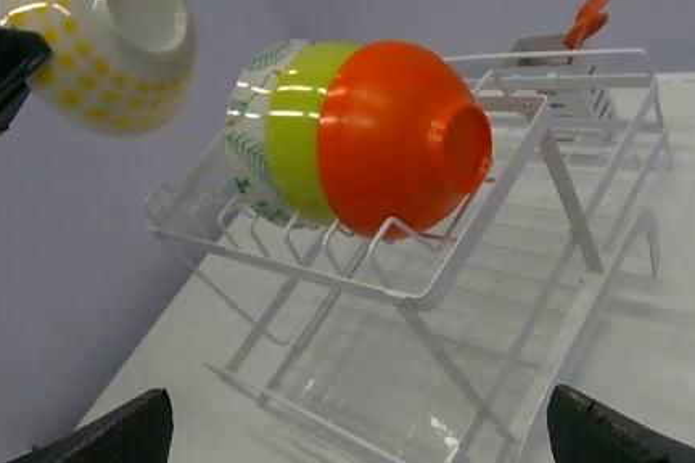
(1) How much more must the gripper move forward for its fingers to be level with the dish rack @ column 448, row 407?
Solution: 21.5 centimeters.
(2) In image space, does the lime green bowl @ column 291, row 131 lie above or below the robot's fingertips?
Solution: Above.
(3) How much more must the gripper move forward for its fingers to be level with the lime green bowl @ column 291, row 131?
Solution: 21.0 centimeters.
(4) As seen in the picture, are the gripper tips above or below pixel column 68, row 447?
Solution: Above.
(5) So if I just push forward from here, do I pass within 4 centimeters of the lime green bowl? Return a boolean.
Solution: False
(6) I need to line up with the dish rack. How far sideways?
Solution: 7.5 centimeters right.
